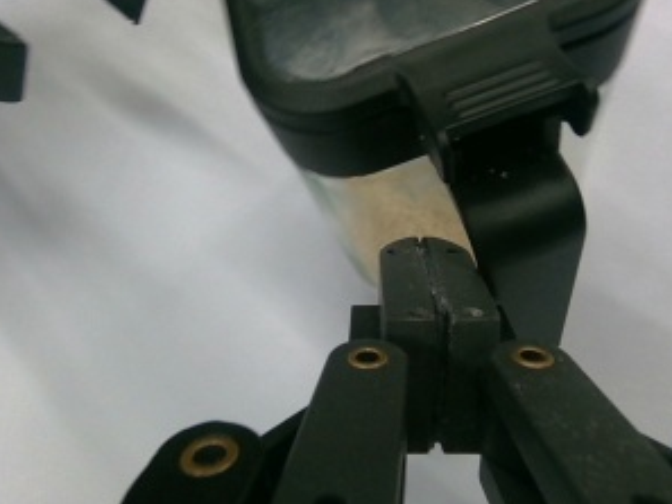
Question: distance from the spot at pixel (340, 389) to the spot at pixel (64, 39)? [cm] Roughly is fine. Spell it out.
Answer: Twenty-eight centimetres.

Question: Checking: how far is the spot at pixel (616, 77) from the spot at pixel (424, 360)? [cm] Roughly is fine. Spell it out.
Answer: Fifteen centimetres.

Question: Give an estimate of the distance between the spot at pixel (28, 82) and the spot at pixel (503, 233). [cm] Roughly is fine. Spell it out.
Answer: Twenty-seven centimetres.

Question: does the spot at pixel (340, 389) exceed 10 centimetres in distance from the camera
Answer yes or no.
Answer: No.

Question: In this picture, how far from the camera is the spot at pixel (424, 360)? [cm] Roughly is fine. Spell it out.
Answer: Seven centimetres.

